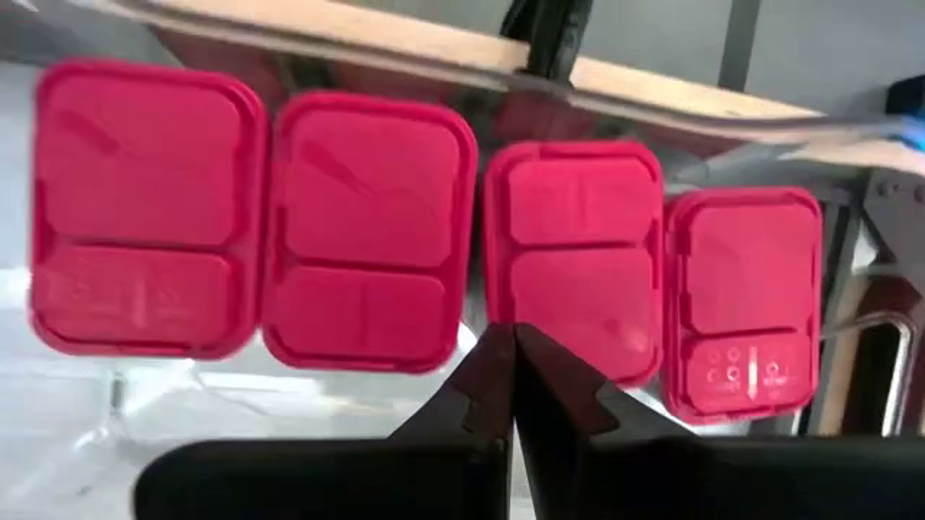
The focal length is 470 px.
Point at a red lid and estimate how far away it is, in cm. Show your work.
Pixel: (573, 192)
Edges: (484, 263), (658, 263)
Size in pixels = 658 - 484 = 174 px
Physical size ~ 4.7 cm
Distance from the camera = focal length * physical size / size in pixels = 470 * 4.7 / 174 = 12.7 cm
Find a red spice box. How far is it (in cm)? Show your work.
Pixel: (743, 233)
Edges: (740, 419), (744, 189)
Size in pixels = sqrt((744 - 740)**2 + (419 - 189)**2) = 230 px
Physical size ~ 6.6 cm
Distance from the camera = focal length * physical size / size in pixels = 470 * 6.6 / 230 = 13.5 cm
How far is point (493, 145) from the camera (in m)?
0.192
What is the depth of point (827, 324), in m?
0.221
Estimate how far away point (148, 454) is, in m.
0.191
